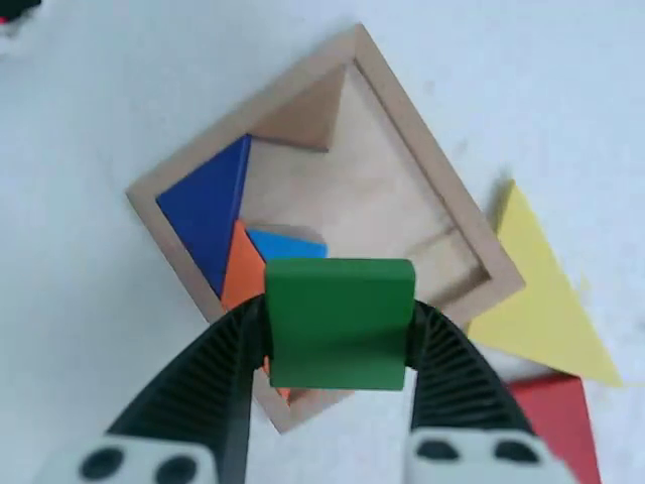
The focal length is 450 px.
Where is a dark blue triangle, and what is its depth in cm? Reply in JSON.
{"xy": [207, 217], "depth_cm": 19.0}
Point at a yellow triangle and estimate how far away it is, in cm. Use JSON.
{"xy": [535, 303], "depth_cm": 18.8}
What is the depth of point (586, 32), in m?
0.182
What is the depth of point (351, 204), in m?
0.191
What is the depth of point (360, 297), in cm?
12.0
